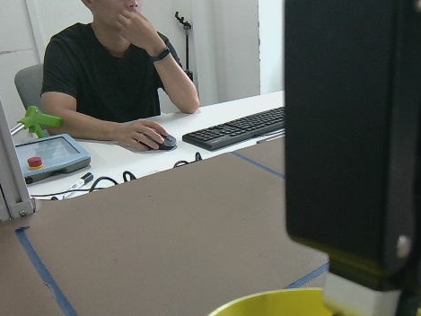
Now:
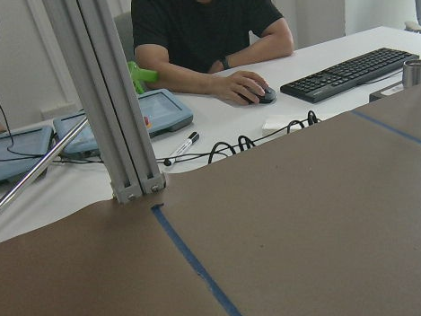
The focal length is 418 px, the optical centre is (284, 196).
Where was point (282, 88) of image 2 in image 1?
[183, 137]
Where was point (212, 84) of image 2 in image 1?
[113, 132]
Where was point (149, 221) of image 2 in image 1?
[10, 241]
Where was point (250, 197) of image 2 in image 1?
[116, 221]
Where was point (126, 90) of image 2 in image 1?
out of view
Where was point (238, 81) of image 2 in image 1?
[138, 129]
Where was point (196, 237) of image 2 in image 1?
[53, 254]
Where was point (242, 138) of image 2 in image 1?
[127, 174]
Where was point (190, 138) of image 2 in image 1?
[83, 178]
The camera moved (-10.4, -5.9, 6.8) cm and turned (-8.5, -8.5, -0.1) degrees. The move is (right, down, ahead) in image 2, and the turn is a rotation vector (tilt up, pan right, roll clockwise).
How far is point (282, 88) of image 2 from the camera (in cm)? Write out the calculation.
Match in image 1: (183, 137)
Lens distortion: small
Without the rotation = (183, 137) rotated by (8.5, 8.5, 0.1) degrees = (245, 74)
Parallax in x = 245 − 282 = -37 px
Pixels from centre = 245 − 284 = -39 px
Depth = (focal length × move right − pixels from centre × move ahead) ÷ parallax = (418 × (-10.4) − (-39) × 6.8) ÷ (-37) = (-4347.2 − (-265.2)) ÷ (-37) = -4082 ÷ (-37) = 110.3 cm
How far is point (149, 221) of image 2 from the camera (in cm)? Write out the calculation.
Match in image 1: (10, 241)
Lens distortion: small
Without the rotation = (10, 241) rotated by (8.5, 8.5, 0.1) degrees = (92, 177)
Parallax in x = 92 − 149 = -57 px
Pixels from centre = 92 − 284 = -192 px
Depth = (focal length × move right − pixels from centre × move ahead) ÷ parallax = (418 × (-10.4) − (-192) × 6.8) ÷ (-57) = (-4347.2 − (-1305.6)) ÷ (-57) = -3041.6 ÷ (-57) = 53.4 cm
